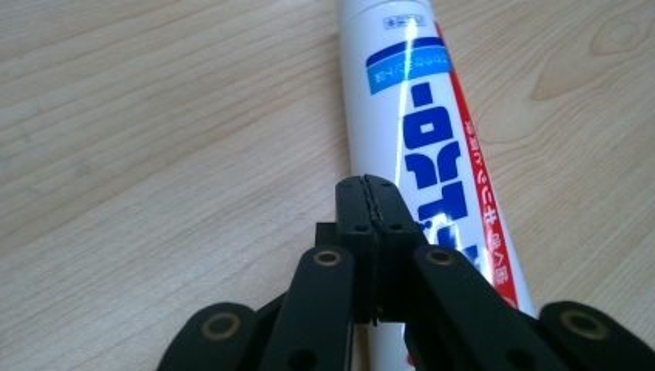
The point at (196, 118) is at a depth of 13.5 centimeters.
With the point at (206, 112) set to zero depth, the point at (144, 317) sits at -3.0 centimeters.
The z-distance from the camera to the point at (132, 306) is 10.7 centimeters.
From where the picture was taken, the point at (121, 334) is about 10.4 centimeters away.
